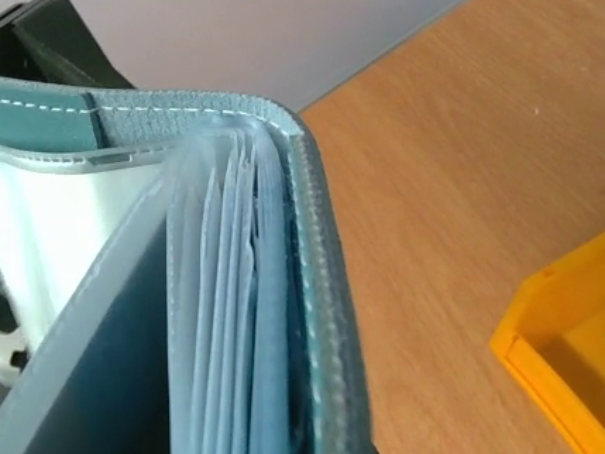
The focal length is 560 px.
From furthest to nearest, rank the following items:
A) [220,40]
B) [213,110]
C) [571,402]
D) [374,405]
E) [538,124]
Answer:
[220,40], [538,124], [374,405], [571,402], [213,110]

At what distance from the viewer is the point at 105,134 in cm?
9.3

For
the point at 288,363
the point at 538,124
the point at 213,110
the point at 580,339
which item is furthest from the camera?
the point at 538,124

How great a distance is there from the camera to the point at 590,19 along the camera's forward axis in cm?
57.0

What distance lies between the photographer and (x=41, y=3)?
0.173 metres

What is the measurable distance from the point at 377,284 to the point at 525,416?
0.160 meters

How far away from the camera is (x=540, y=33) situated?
0.587 m

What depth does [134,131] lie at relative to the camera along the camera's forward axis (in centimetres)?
9.0

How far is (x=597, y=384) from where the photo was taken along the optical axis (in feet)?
1.291

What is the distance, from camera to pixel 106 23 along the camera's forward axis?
1.954ft

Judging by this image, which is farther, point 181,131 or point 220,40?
point 220,40

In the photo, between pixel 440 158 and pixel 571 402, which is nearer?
pixel 571 402

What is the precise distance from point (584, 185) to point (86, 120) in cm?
47.1

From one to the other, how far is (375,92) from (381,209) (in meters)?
0.168

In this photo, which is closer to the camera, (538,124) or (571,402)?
(571,402)

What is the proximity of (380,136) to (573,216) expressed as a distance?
0.215m

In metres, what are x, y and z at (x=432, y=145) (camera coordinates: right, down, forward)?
(0.130, -0.082, 0.569)

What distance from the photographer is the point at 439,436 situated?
41.9cm

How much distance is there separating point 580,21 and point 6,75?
57.4 cm

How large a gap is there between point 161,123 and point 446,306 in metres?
0.416

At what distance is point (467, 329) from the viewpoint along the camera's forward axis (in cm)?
45.3

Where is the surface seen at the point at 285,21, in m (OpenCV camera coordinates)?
(-0.021, -0.253, 0.673)

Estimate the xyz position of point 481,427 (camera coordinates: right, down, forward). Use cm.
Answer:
(12.7, 14.3, 41.1)
